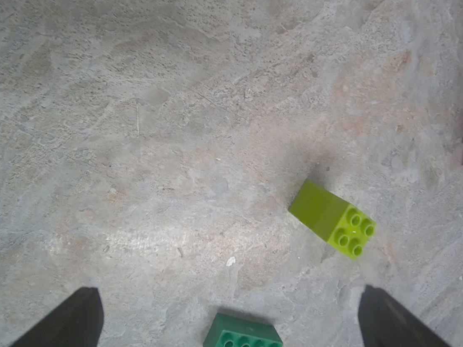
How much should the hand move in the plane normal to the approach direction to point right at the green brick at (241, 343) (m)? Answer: 0.008 right, then 0.153 down
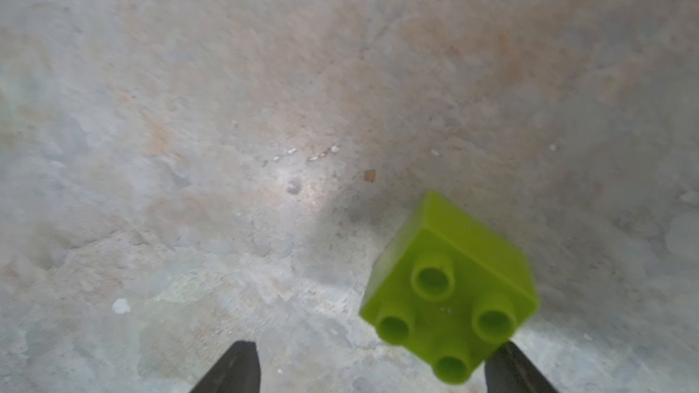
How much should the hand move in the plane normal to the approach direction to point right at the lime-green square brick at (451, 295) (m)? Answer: 0.018 right, then 0.023 up
